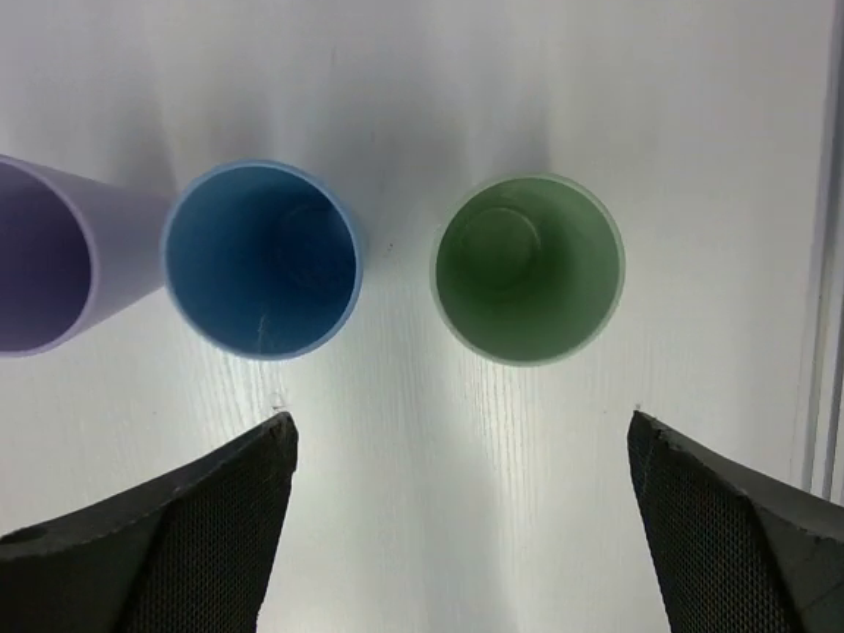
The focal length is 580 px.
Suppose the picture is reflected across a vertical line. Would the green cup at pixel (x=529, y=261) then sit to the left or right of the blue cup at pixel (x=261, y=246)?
left

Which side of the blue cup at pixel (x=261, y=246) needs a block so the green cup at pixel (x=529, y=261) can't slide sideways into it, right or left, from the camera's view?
right

